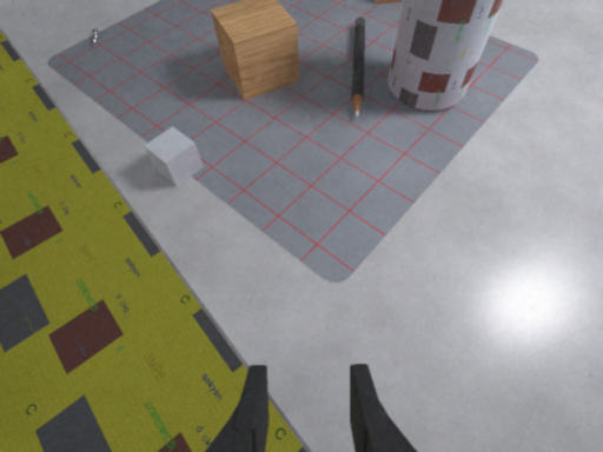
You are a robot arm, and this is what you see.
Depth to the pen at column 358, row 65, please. about 333 mm
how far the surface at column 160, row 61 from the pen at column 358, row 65 about 189 mm
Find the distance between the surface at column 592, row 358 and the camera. about 207 mm
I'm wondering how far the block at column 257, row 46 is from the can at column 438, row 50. about 135 mm
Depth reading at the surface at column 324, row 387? about 203 mm
